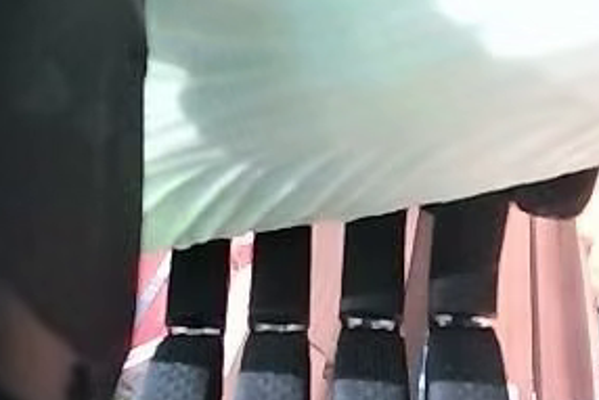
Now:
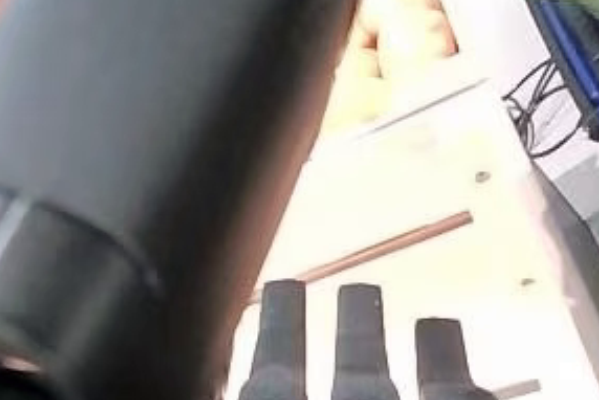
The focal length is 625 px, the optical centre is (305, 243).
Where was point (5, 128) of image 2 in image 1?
moved
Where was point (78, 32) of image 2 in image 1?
moved
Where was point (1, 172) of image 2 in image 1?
moved
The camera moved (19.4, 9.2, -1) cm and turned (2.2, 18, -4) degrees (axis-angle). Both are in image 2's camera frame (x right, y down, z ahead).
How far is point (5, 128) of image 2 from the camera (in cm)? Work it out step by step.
Same point in image 1: it moved, so can't triangulate
Depth ≈ 5.2 cm
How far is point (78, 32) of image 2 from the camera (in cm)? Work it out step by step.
Same point in image 1: it moved, so can't triangulate
Depth ≈ 5.7 cm
